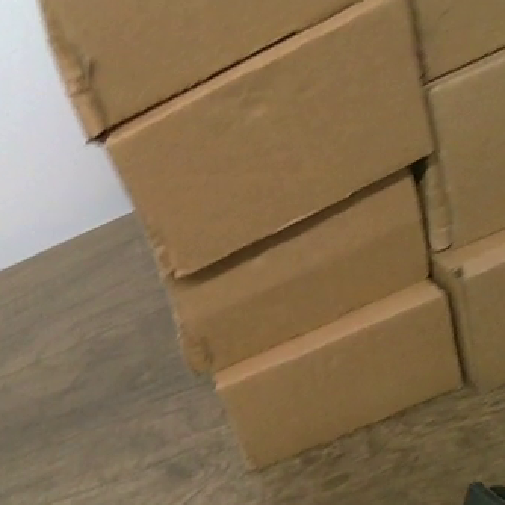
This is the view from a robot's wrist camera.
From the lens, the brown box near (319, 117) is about 17 cm away.
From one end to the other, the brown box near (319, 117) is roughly 9 cm.
